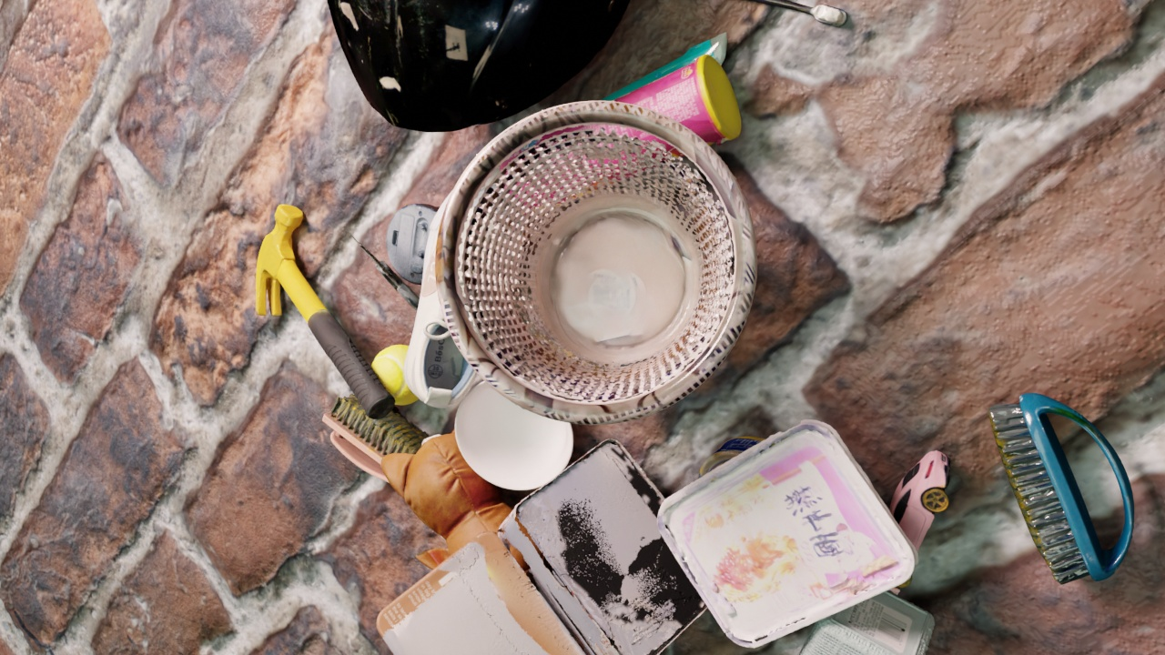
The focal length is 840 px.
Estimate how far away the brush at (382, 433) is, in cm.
93.3
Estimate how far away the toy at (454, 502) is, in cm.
85.6
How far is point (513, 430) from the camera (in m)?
0.80
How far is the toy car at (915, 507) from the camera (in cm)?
66.8
